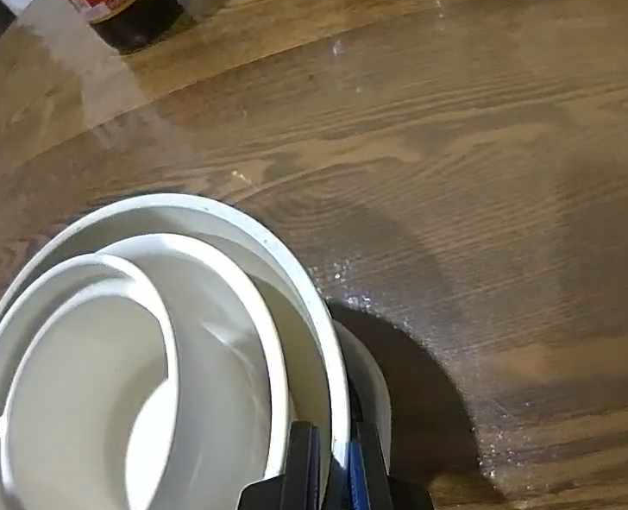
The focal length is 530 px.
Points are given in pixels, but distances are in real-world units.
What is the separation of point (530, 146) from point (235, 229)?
0.428ft

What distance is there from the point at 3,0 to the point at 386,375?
4.806 ft

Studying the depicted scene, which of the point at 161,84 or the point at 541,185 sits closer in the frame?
the point at 541,185

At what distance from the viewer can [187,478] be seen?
104mm

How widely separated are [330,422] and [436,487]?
0.216 feet

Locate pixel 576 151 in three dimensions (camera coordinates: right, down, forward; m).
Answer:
(0.105, -0.043, 0.192)

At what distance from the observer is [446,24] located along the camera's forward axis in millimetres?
250

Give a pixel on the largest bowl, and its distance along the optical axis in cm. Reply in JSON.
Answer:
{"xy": [191, 220], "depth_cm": 14.8}

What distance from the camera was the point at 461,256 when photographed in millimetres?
190

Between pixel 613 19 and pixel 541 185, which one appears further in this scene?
pixel 613 19

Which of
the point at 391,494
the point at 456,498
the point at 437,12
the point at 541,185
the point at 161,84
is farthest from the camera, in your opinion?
the point at 161,84

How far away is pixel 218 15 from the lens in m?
0.328

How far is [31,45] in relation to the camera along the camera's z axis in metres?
0.447

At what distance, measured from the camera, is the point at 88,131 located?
0.320 metres

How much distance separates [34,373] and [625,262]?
0.657ft

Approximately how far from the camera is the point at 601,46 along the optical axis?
21.2 cm

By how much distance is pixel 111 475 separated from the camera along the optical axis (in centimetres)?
15.4

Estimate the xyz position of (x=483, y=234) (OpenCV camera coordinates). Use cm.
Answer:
(6.3, -0.8, 19.1)
